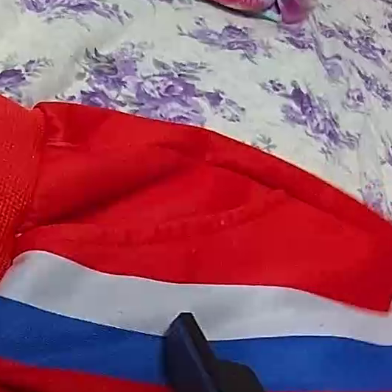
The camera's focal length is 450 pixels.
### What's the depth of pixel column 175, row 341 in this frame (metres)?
About 0.114 m.

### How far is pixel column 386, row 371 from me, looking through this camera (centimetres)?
It's about 15.6 cm away.

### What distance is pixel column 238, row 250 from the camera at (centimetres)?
15.8 cm, roughly.

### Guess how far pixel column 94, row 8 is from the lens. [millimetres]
239 mm, roughly.

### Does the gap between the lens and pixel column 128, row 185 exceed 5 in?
yep

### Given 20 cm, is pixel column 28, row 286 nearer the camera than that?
yep

